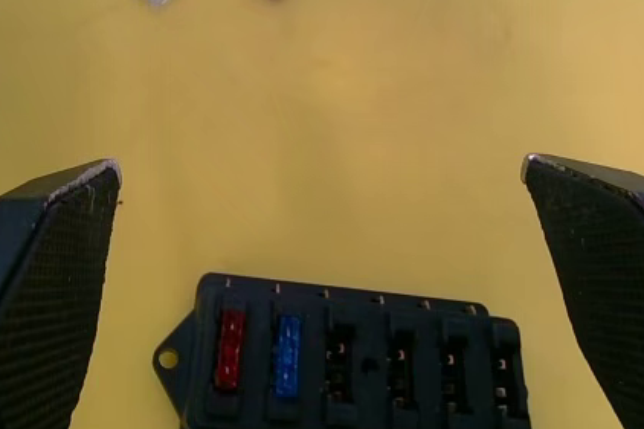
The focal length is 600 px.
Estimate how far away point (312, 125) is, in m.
0.219
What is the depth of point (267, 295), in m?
0.166
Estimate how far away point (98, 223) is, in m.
0.093
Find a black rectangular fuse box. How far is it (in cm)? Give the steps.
Pixel: (281, 373)
Edges: (154, 364), (525, 393)
Size in pixels = √((525 - 154)² + (393 - 364)²) = 372 px
True size ≈ 10.2 cm
Depth = focal length · true size / size in pixels = 600 · 10.2 / 372 = 16.5 cm
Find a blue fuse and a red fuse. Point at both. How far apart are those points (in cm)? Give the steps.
Blue fuse: at (289, 325), depth ≈ 15.8 cm
Red fuse: at (234, 318), depth ≈ 15.8 cm
Offset in the image plane ≈ 1.5 cm
Depth offset = 15.8 - 15.8 = 0.0 cm
Total distance = √(offset in the image plane² + depth offset²) = √(1.5² + 0.0²) = 1.5 cm
